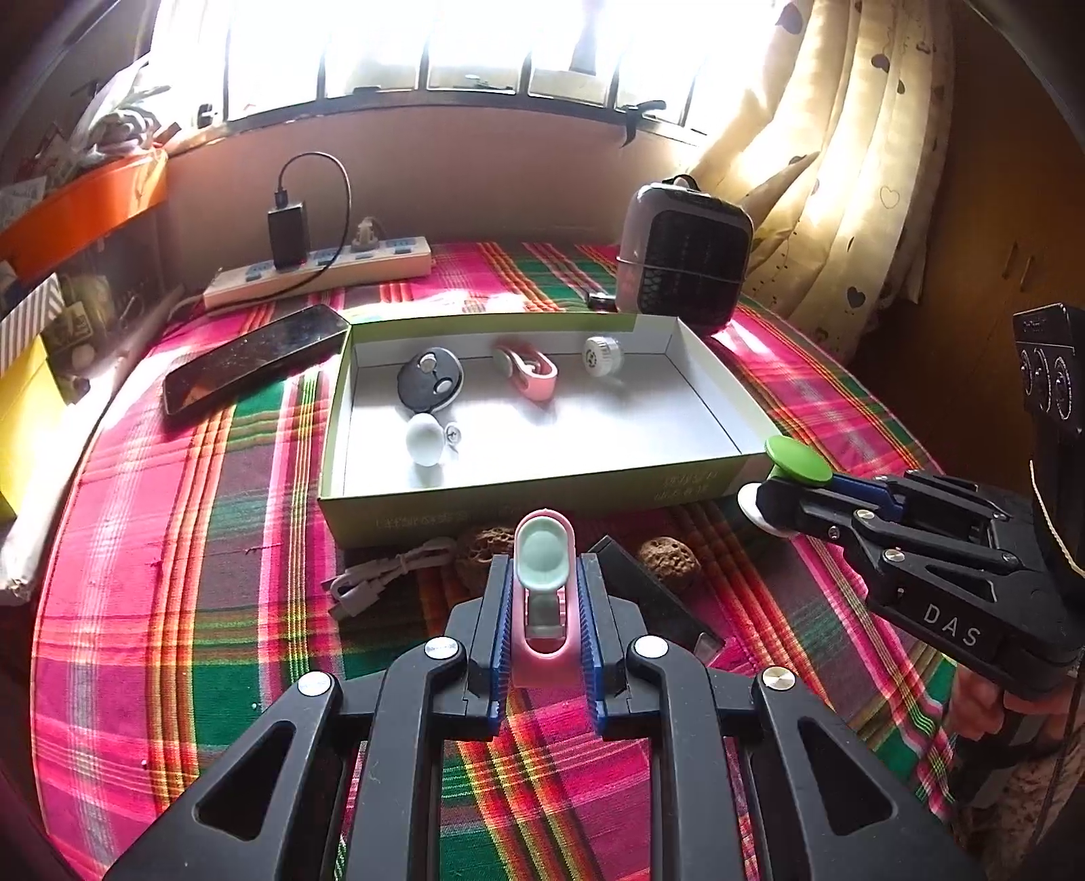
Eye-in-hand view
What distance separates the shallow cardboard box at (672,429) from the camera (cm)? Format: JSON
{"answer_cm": 25.7}
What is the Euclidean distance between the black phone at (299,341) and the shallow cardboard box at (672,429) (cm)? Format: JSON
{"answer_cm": 27.3}
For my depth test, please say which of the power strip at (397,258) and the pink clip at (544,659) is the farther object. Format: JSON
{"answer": "power strip"}
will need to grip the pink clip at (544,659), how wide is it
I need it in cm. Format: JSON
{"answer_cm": 1.6}
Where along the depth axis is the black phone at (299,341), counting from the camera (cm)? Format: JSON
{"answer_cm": 26.6}
